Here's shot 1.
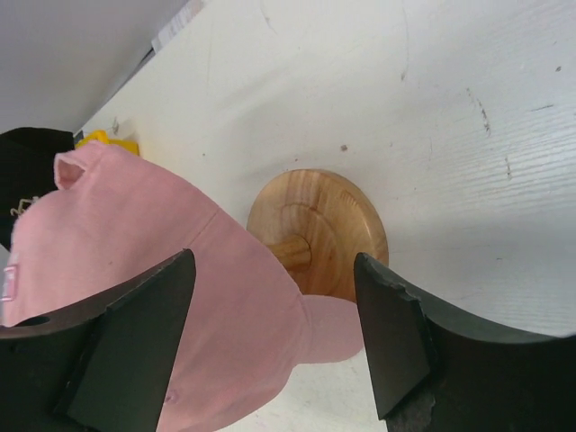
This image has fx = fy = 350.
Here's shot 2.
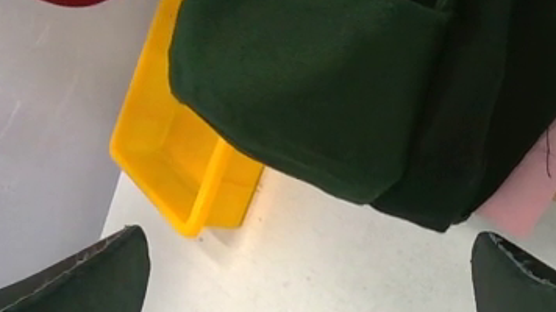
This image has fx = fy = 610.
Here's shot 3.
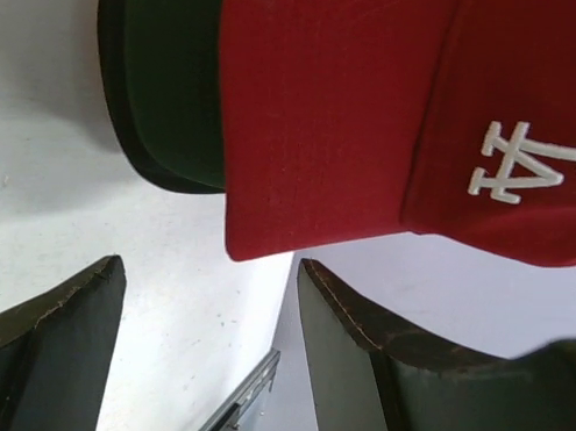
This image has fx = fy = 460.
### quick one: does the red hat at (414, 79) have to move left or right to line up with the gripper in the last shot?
left

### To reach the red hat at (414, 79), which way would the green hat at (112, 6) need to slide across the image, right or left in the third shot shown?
right

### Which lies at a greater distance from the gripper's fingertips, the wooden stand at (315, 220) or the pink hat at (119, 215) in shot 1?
wooden stand

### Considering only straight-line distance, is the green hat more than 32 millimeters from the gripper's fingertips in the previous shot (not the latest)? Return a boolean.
true

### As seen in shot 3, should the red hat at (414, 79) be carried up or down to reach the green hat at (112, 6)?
up

